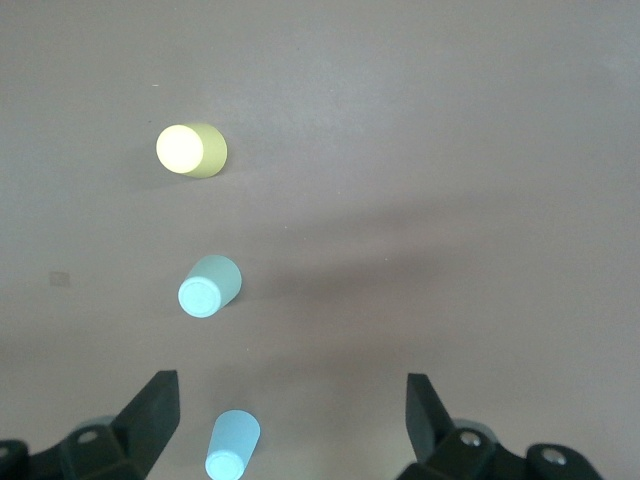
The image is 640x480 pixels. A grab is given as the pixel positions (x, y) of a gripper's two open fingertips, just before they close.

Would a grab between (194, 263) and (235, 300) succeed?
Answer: Yes

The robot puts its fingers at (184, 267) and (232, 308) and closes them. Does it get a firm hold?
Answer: Yes

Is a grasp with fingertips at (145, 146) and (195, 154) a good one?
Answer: No

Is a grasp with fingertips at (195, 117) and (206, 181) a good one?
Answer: Yes

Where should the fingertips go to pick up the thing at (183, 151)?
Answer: [[192, 116], [192, 182]]

